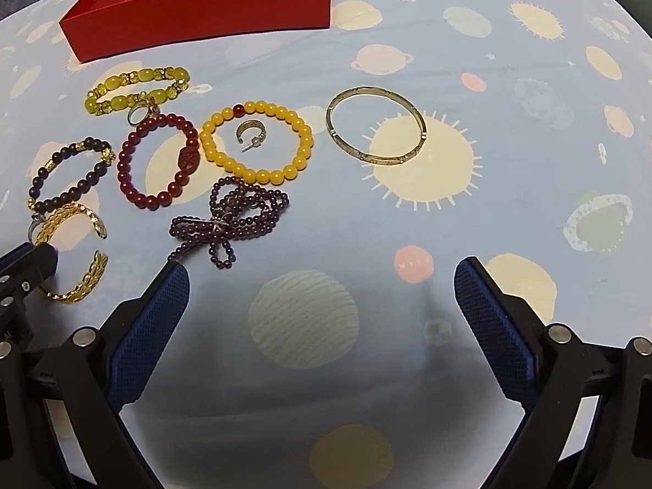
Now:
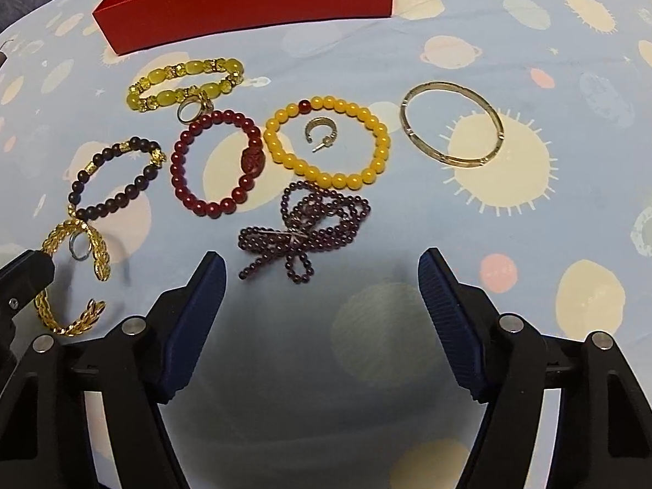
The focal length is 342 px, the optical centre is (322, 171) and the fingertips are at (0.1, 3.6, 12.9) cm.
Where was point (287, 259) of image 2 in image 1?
[211, 245]
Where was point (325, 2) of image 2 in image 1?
[269, 14]
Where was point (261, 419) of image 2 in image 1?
[184, 396]
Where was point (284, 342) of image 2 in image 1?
[205, 323]
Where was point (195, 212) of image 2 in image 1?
[136, 204]
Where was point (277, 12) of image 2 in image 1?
[226, 23]
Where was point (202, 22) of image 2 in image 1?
[158, 32]
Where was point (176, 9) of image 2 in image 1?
[135, 20]
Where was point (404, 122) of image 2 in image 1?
[329, 124]
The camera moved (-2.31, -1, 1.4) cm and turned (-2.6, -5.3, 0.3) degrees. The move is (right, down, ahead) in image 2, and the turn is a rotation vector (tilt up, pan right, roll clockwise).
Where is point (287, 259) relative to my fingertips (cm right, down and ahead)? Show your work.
Same point in image 1: (211, 245)
Lens distortion: too large to triangulate
Depth: about 14.6 cm
Right of the camera = (x - centre x) * depth / focal length = (287 - 322) * 14.6 / 342 = -1.5 cm
Down from the camera = (y - centre y) * depth / focal length = (259 - 171) * 14.6 / 342 = 3.8 cm
From the fingertips = (right, down, depth) - fingertips = (-1.5, 3.8, 14.6) - (0.1, 3.6, 12.9) = (-1.6, 0.2, 1.7) cm
Between the fingers? no
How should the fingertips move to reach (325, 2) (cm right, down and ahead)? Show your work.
Same point in image 1: (269, 14)
Lens distortion: too large to triangulate
Depth: about 22.1 cm
Right of the camera: about 0.2 cm
Down from the camera: about -12.0 cm
From the fingertips = (right, down, depth) - fingertips = (0.2, -12.0, 22.1) - (0.1, 3.6, 12.9) = (0.1, -15.6, 9.2) cm
Between the fingers? no
